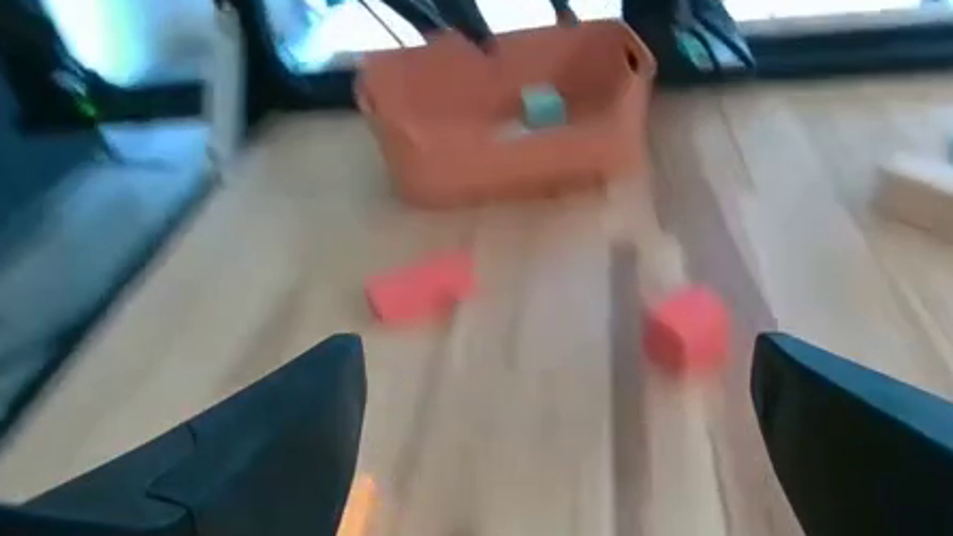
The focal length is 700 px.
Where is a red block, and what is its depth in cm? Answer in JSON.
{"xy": [413, 293], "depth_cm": 40.2}
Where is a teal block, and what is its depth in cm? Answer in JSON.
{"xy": [541, 101], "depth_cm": 55.2}
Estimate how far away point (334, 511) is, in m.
0.09
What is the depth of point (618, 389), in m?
0.34
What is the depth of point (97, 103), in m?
0.71
